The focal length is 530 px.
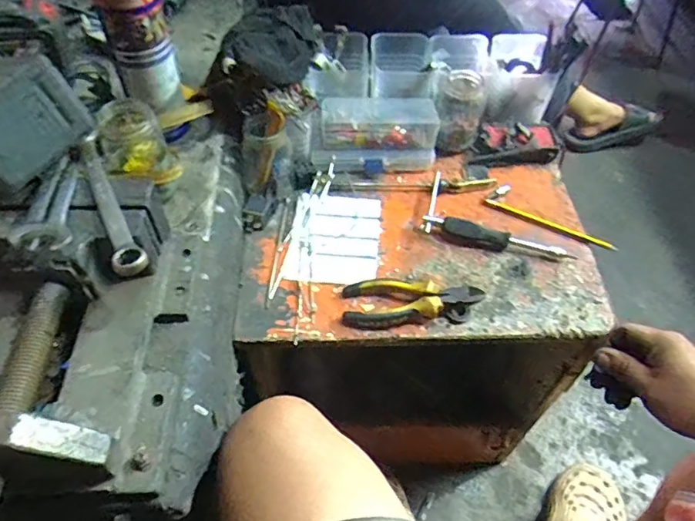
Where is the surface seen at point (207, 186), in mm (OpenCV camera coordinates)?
(-163, -87, 616)

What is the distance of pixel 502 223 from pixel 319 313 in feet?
0.903

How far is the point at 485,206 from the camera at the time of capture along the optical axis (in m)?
0.711

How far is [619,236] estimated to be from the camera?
1.297 m

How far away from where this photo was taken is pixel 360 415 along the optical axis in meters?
0.969

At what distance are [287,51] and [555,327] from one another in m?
0.460

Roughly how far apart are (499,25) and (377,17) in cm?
25.3

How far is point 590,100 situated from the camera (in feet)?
4.577

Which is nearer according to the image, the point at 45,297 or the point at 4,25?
the point at 45,297

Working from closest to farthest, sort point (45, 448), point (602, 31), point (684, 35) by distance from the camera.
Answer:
1. point (45, 448)
2. point (684, 35)
3. point (602, 31)

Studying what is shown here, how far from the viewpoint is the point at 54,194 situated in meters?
0.461

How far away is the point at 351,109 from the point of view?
76.2 cm

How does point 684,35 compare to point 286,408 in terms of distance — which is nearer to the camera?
point 286,408

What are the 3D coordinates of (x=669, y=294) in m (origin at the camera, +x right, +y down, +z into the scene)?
(0.763, 0.080, 1.253)

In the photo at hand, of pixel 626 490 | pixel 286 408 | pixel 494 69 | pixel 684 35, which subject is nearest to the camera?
pixel 286 408

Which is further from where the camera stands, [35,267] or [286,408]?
[286,408]

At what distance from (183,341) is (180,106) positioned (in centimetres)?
29.9

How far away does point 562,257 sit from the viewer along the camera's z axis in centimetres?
66.0

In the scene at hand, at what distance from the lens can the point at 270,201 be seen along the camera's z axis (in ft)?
2.278

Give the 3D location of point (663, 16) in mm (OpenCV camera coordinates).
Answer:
(1234, -952, 2062)

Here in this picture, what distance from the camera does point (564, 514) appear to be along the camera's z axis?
856mm

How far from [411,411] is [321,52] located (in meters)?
0.613

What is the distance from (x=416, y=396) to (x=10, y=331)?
64.8 centimetres
